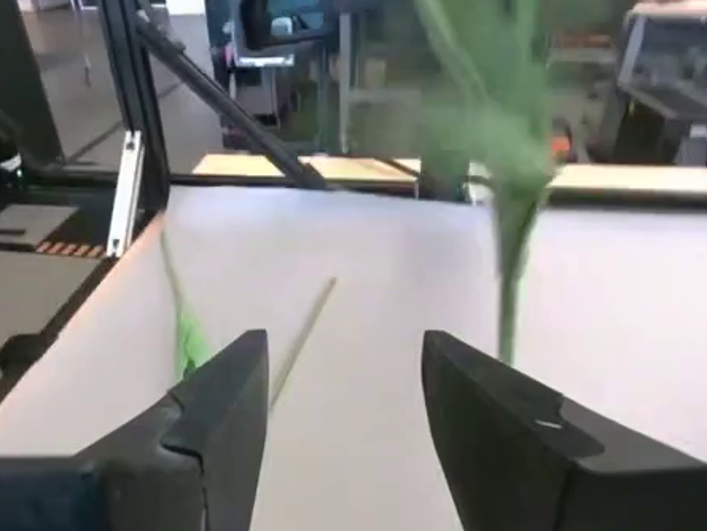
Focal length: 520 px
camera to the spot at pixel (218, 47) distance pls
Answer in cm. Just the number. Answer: 238.2
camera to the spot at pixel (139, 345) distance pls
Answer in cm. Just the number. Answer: 43.3
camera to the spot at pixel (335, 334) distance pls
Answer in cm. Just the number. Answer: 45.2
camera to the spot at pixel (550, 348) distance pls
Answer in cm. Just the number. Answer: 44.5
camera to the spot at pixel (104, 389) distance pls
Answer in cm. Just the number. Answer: 39.0
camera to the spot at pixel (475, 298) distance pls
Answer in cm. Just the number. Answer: 49.6
